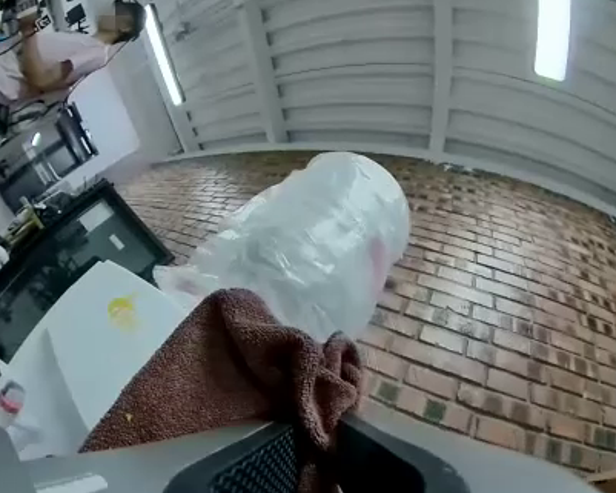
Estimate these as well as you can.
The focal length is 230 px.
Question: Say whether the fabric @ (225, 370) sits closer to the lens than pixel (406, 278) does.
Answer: yes

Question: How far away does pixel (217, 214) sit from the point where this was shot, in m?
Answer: approximately 1.238 m

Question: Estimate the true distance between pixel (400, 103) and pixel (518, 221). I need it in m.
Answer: approximately 1.354 m

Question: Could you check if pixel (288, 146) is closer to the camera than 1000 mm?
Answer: no

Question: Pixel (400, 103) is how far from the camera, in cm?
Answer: approximately 169.7 cm

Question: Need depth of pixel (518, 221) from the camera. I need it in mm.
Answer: approximately 820 mm

